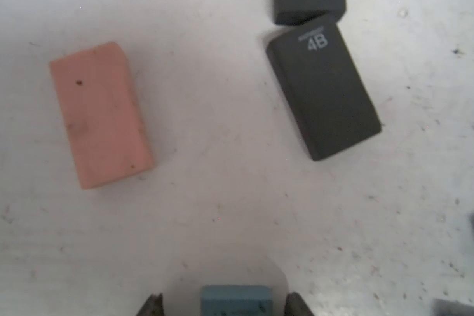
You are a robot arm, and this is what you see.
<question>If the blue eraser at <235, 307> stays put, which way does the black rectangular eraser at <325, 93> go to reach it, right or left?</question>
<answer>left</answer>
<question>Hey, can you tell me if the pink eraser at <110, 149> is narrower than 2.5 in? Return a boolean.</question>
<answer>true</answer>
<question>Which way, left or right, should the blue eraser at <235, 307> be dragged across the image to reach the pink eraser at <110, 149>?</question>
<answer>left</answer>
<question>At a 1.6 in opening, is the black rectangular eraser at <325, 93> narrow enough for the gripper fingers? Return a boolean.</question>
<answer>true</answer>
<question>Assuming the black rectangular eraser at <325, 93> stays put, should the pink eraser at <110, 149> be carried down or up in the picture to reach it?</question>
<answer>up</answer>
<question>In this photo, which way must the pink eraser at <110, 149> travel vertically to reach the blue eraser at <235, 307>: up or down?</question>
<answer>down</answer>
